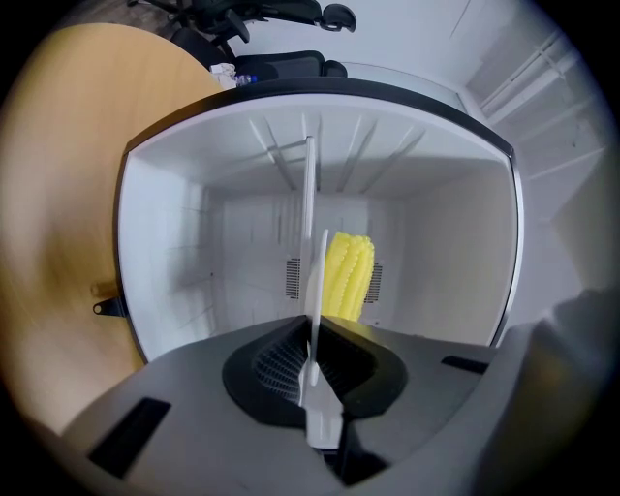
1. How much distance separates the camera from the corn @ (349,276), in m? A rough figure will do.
The depth is 0.12m.
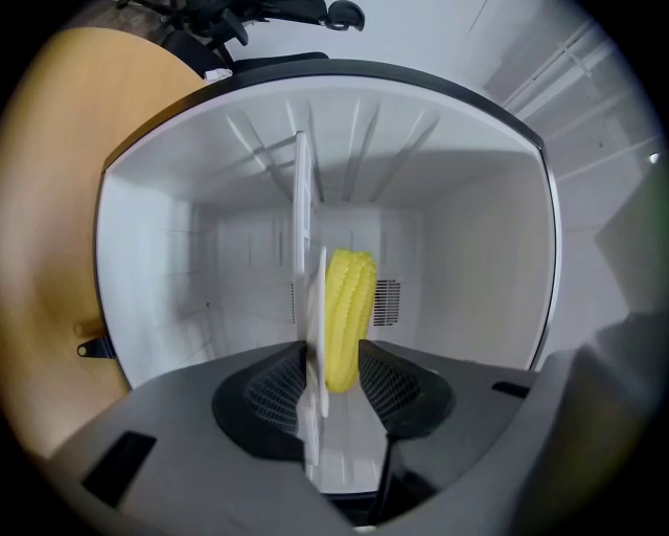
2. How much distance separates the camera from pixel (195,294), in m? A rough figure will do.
The depth is 0.20m.
